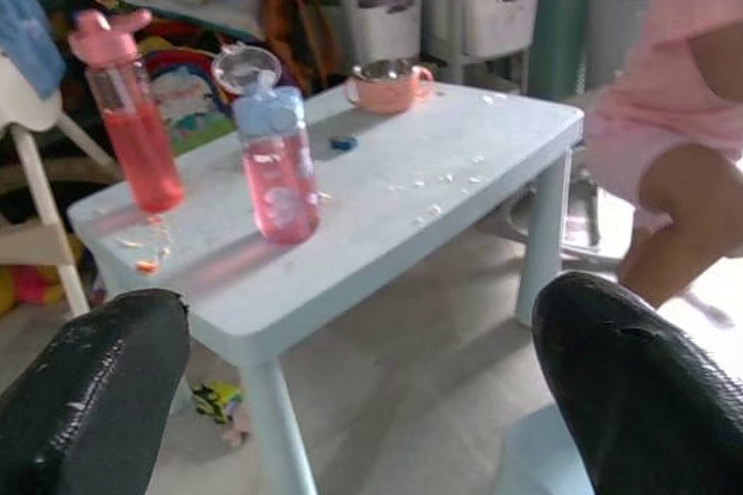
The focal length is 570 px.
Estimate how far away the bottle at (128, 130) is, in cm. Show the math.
Real size: about 25.2 cm
Endpoints: (108, 22), (143, 209)
Size in the image = sqrt((143 - 108)^2 + (209 - 22)^2) = 190 px
Distance from the camera = focal length * real size / size in the image = 570 * 25.2 / 190 = 75.6 cm
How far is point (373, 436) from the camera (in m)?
1.017
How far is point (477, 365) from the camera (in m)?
1.118
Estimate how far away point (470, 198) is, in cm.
75.8
